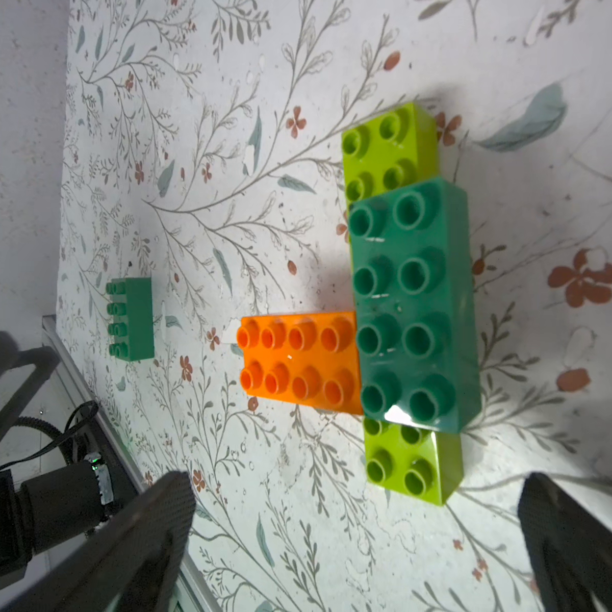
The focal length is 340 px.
Which way should the wrist camera pan, right or left, to push the dark green brick near (410, 302) out of the image soonest?
left

From the viewpoint of someone standing in front of the camera but facing toward the lens, on which side, left or right, does the orange brick near (301, 359) sit relative to the dark green brick near (410, 302)?
right

